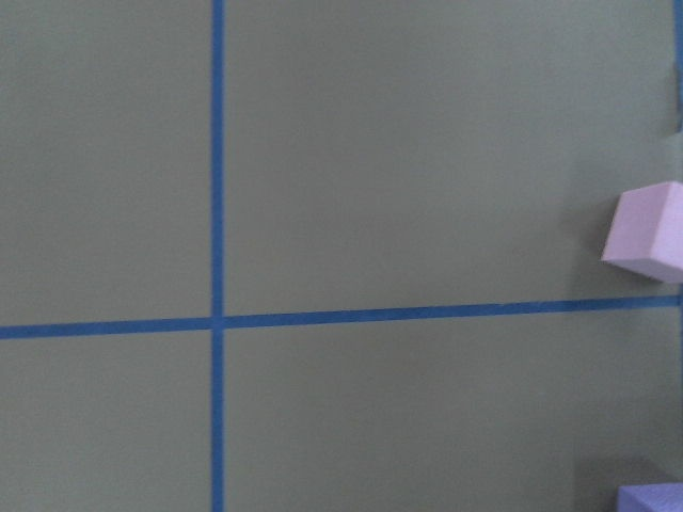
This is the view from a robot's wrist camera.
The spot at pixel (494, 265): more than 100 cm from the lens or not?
no
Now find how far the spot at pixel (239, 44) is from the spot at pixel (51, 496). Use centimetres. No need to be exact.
38
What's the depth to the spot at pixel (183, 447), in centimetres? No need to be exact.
39
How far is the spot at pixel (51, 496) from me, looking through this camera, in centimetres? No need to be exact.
38
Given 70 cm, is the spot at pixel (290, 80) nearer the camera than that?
yes
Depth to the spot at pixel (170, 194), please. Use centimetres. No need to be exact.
39
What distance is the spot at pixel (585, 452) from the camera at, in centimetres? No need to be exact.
42
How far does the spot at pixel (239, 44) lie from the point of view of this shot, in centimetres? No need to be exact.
40
